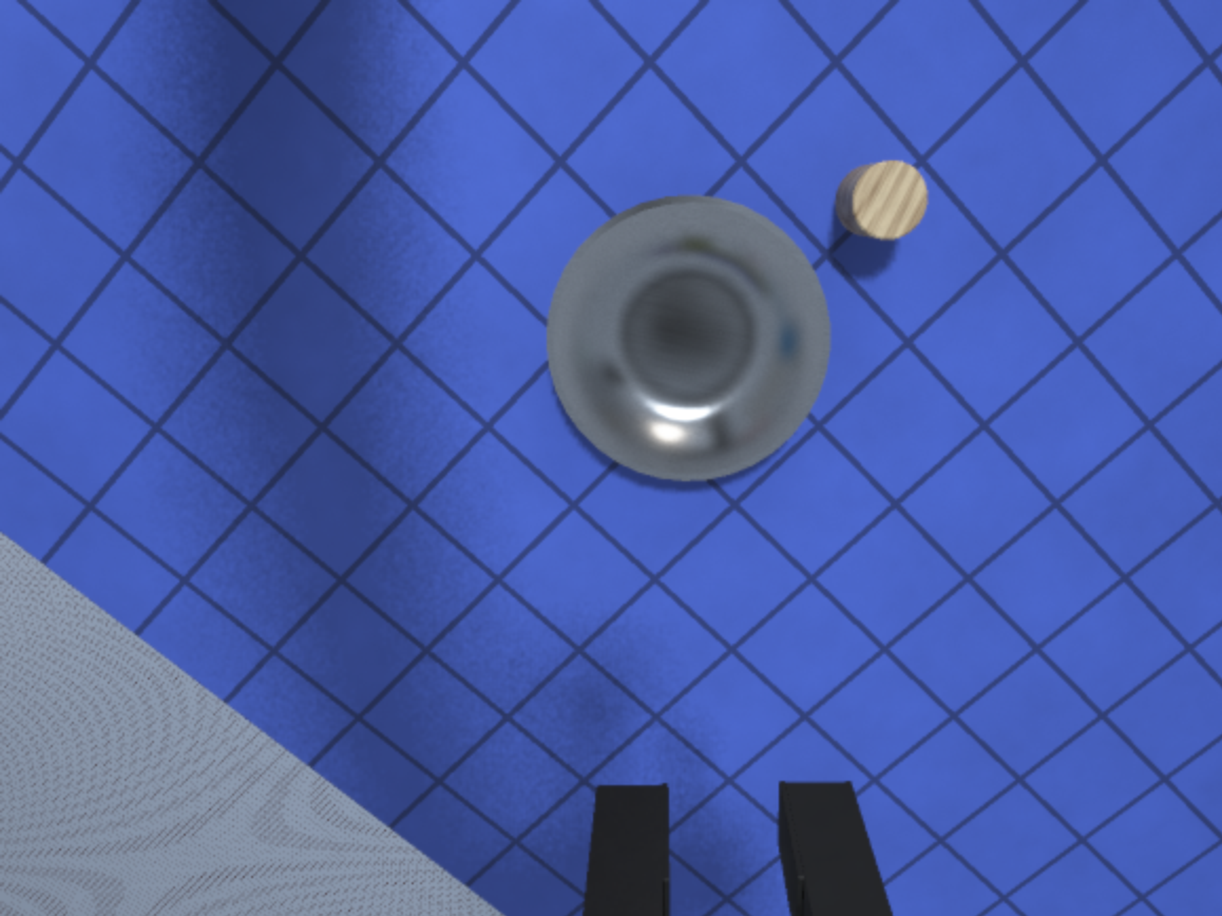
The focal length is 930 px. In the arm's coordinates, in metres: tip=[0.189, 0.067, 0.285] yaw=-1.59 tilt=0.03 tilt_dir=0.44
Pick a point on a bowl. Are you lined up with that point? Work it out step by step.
Bowl: pixel (689, 338)
Going straight down, the gripper lands at: (695, 466)
Gap right in the picture ≈ -0.002 m
Gap up in the picture ≈ 0.053 m
Picture right, in the arm's axes = (cos(yaw), sin(yaw)) = (cos(-1.59), sin(-1.59)) = (-0.019, -1.000)
Picture up, in the arm's axes = (-sin(yaw), cos(yaw)) = (1.000, -0.019)
Move = gap right * picture right + gap up * picture up = -0.002 * (-0.019, -1.000) + 0.053 * (1.000, -0.019) = (0.053, 0.001) m
New position = tip + move = (0.189, 0.067) + (0.053, 0.001) = (0.242, 0.068) m
Distance to move = sqrt(0.053^2 + 0.001^2) = 0.053 m
Lined up (within 0.02 m)? 0.053 >= 0.02, so no
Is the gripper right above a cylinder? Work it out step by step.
Cylinder: pixel (881, 199)
Going straight down, the gripper lands at: (695, 466)
Gap right in the picture ≈ 0.071 m
Gap up in the picture ≈ 0.109 m
Picture right, in the arm's axes = (cos(yaw), sin(yaw)) = (cos(-1.59), sin(-1.59)) = (-0.019, -1.000)
Picture up, in the arm's axes = (-sin(yaw), cos(yaw)) = (1.000, -0.019)
Move = gap right * picture right + gap up * picture up = 0.071 * (-0.019, -1.000) + 0.109 * (1.000, -0.019) = (0.108, -0.073) m
New position = tip + move = (0.189, 0.067) + (0.108, -0.073) = (0.297, -0.006) m
Distance to move = sqrt(0.108^2 + (-0.073)^2) = 0.130 m
Lined up (within 0.02 m)? 0.130 >= 0.02, so no
